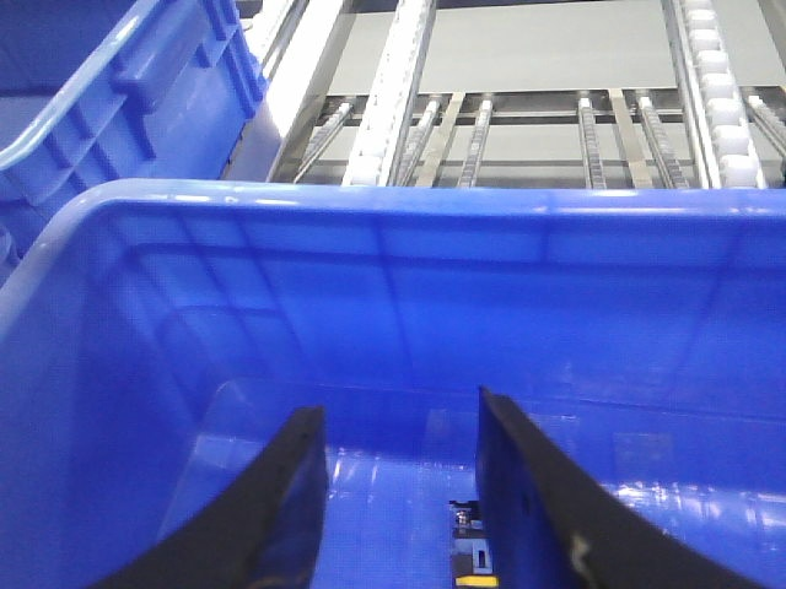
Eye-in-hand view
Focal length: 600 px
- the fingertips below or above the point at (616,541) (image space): above
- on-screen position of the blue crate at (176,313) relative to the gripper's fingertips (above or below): above
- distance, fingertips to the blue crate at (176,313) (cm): 24
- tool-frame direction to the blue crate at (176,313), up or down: down
